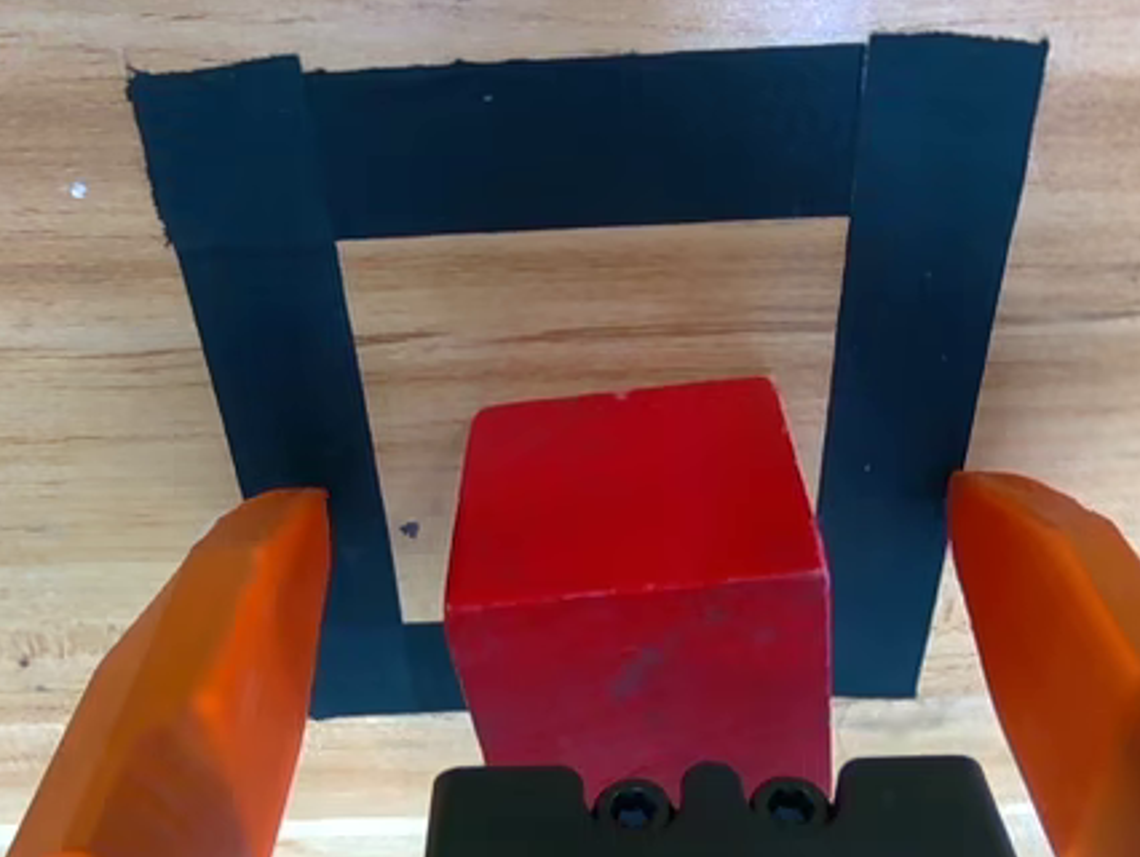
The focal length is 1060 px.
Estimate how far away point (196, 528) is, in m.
0.153
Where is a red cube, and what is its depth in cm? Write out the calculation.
Location: (638, 577)
Opposite edges: (444, 600), (826, 580)
Size in pixels = √((826 − 444)² + (600 − 580)²) = 383 px
True size ≈ 3.9 cm
Depth = focal length × true size ÷ size in pixels = 1060 × 3.9 ÷ 383 = 10.8 cm
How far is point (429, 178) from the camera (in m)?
0.124
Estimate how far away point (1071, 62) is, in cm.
11.6
